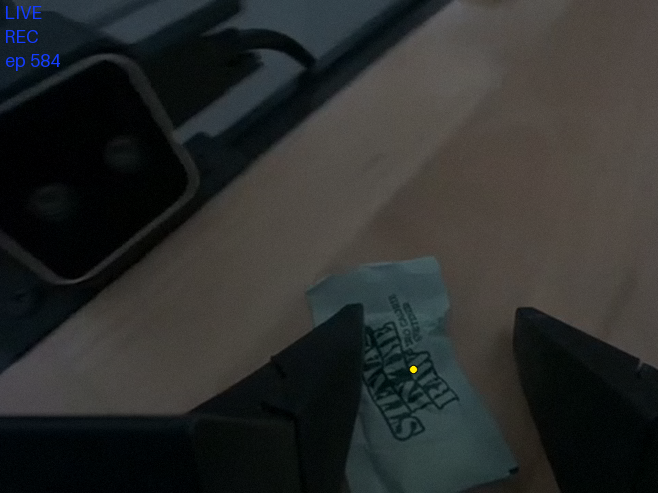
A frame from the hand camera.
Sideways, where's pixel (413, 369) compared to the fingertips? 0.6 cm to the left
